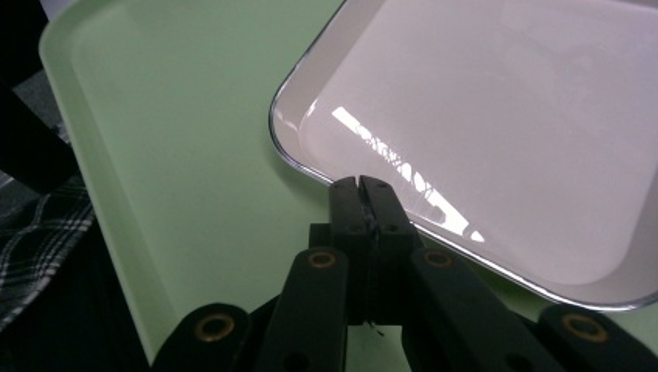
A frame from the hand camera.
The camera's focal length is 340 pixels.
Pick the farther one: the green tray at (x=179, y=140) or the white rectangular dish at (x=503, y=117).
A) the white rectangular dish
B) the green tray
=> B)
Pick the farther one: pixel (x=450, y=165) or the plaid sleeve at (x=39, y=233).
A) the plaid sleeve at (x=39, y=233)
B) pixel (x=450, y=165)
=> A)
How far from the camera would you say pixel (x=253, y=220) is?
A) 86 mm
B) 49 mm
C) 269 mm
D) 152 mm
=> D)
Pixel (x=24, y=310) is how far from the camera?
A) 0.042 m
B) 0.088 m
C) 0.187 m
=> C)
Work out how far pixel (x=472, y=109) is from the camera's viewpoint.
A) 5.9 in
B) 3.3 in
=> A)
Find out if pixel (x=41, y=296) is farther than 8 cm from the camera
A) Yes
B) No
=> A)
